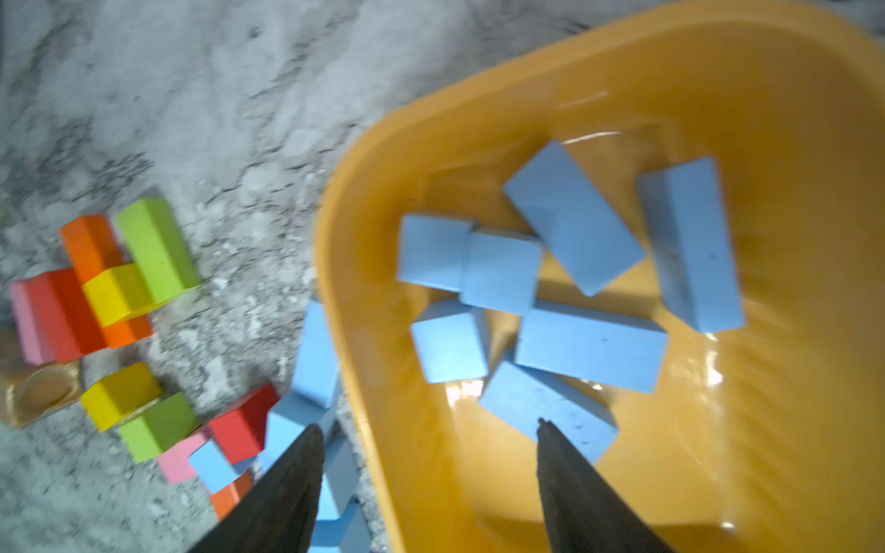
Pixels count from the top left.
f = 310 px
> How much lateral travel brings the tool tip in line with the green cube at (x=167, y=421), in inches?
Should be 7.7 inches left.
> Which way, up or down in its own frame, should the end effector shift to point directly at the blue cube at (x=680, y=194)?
Go up.
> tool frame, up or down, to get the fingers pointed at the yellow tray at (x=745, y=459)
Move the gripper down.
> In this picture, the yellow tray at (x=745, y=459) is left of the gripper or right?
I'm going with right.
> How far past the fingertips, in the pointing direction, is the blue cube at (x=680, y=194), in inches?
Approximately 1.9 inches.
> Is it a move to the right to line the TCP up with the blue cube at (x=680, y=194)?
yes
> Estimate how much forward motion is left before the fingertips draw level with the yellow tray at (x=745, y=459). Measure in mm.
The yellow tray at (x=745, y=459): 29 millimetres.
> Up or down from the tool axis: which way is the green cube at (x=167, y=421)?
It's down in the gripper's frame.
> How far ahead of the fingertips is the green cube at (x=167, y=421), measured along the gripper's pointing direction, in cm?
About 9.2 centimetres.
